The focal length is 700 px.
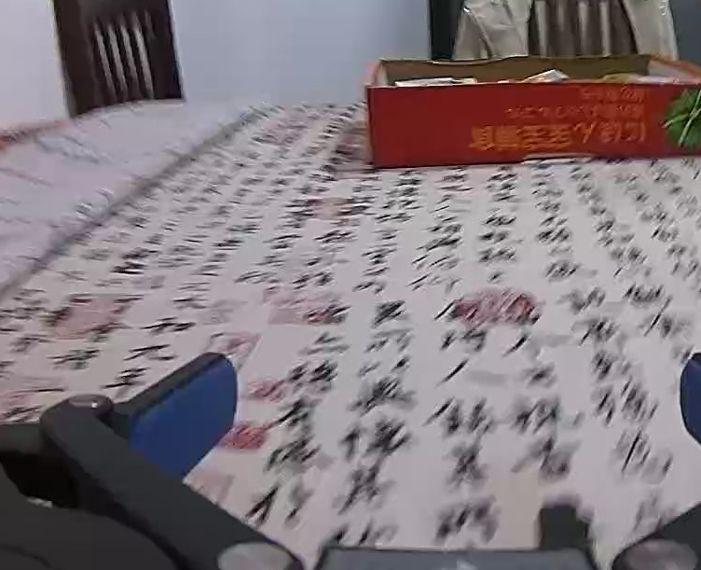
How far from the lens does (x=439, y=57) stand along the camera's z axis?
2.053 metres

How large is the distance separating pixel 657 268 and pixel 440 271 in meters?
0.120

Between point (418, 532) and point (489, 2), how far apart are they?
1.403 meters

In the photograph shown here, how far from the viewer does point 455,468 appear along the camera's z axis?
0.745 feet

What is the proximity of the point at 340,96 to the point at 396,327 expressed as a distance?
6.159 feet

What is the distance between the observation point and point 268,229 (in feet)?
1.515

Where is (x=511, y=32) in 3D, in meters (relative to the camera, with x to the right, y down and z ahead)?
(0.340, -0.543, 1.403)

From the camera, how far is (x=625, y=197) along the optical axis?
46.6 cm

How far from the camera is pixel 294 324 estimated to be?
1.100 feet

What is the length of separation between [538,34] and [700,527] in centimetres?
155.0

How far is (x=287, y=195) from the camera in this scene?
52.9cm

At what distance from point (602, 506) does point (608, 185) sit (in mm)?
348

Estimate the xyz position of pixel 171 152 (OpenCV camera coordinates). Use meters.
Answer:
(-0.172, -0.120, 0.636)

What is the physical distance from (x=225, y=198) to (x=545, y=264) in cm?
26.9

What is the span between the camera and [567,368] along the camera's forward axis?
0.908ft

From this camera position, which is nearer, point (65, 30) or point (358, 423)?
point (358, 423)

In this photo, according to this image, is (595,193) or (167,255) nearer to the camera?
(167,255)

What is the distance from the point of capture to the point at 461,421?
9.93 inches

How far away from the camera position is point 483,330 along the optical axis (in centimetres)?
31.4

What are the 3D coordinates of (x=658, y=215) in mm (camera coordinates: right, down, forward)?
(203, -43, 429)

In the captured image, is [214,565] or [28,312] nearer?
[214,565]

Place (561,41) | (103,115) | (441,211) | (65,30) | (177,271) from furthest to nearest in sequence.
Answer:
(561,41), (65,30), (103,115), (441,211), (177,271)

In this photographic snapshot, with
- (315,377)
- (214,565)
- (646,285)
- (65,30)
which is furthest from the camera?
(65,30)
